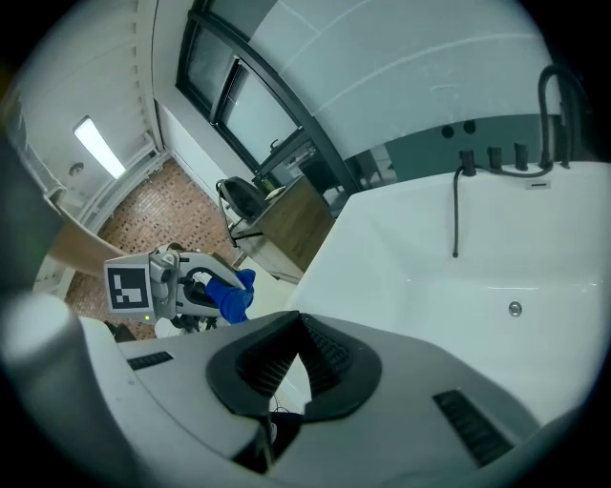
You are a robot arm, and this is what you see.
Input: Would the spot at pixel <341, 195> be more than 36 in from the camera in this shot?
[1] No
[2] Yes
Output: 2
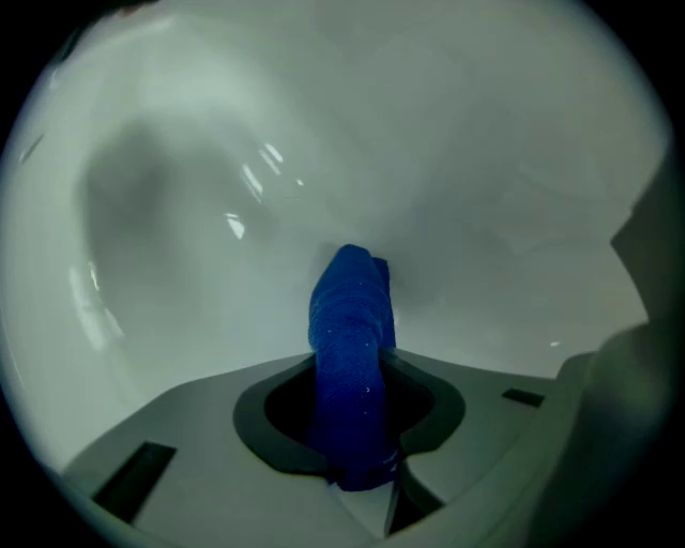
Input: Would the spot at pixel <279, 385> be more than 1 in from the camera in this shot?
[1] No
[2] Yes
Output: 2
